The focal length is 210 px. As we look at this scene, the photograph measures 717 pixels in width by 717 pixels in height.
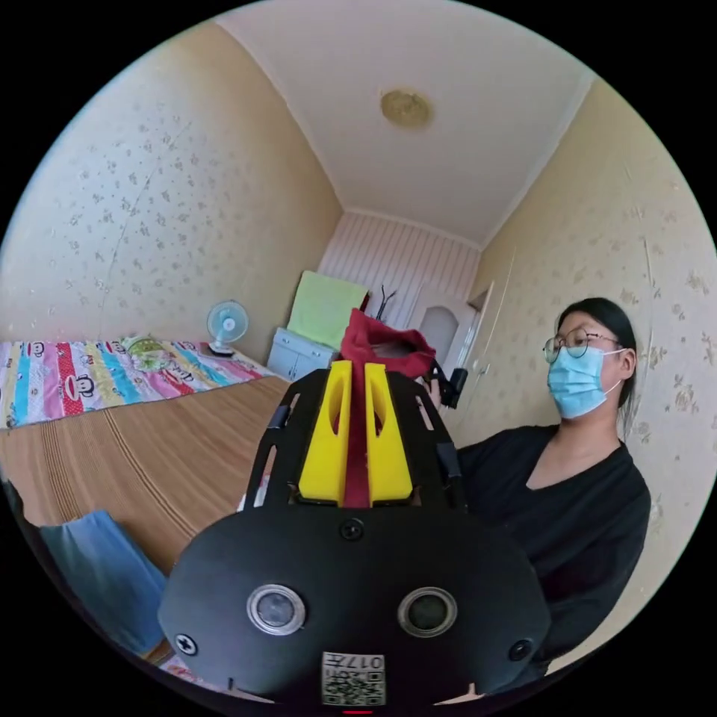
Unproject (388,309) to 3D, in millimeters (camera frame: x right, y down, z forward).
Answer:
(381, -822, 3024)

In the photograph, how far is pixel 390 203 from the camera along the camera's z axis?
262.4cm

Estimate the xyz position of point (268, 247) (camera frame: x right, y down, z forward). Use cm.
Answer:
(-112.7, -142.0, 216.5)

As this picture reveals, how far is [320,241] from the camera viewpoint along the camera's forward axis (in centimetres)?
305.7

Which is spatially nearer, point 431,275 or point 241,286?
point 241,286

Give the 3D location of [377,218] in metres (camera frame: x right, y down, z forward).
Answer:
(0.260, -2.468, 3.037)

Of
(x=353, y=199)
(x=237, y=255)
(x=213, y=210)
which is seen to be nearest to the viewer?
(x=213, y=210)

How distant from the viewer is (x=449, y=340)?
274.5cm

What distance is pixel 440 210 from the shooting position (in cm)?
245.6

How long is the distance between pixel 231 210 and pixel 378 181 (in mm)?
1919

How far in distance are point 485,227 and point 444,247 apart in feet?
2.417

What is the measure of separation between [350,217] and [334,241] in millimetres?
530

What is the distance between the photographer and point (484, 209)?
6.773 feet

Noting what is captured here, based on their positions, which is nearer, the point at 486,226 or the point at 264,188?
the point at 264,188

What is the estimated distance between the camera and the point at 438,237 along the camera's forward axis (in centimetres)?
286.7

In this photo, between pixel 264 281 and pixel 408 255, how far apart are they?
2.138 metres

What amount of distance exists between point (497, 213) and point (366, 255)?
206.3 centimetres

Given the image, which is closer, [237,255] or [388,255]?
[237,255]

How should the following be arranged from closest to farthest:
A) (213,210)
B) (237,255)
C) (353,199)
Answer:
(213,210) → (237,255) → (353,199)

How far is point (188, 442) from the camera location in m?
0.585

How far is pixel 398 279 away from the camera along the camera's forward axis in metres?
2.996

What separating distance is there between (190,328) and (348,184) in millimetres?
2811

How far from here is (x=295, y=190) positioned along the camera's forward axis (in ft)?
6.767
